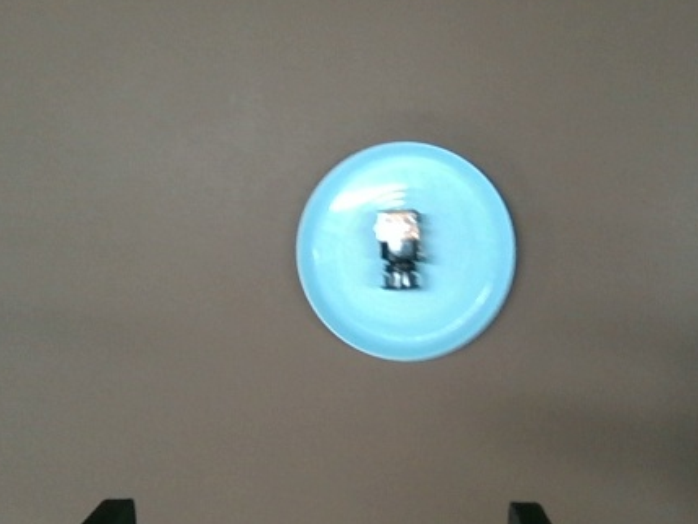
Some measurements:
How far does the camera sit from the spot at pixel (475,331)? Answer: 20.9 inches.
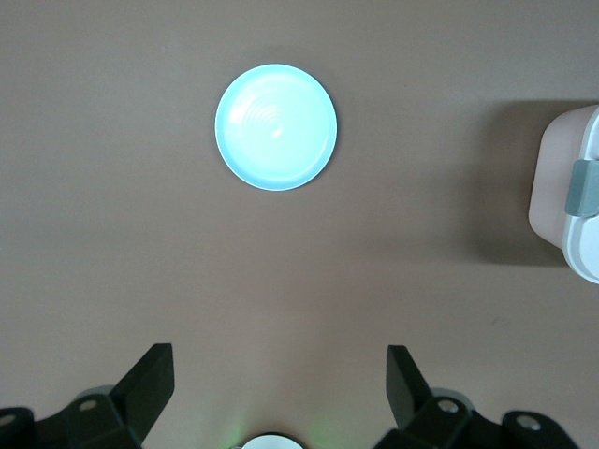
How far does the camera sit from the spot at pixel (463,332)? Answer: 24.7 inches.
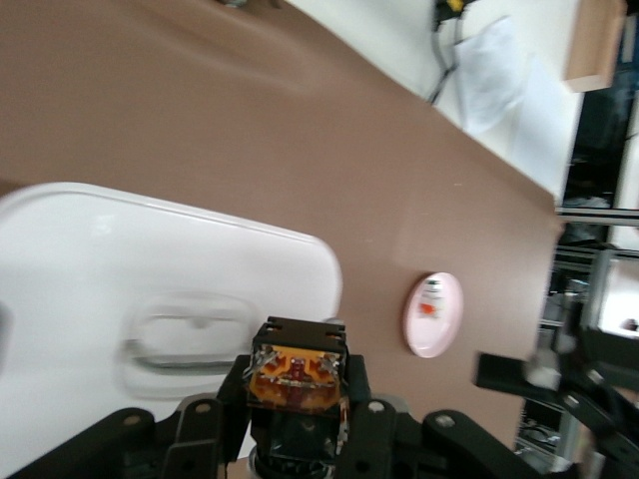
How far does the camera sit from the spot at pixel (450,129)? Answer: 31.8 inches.
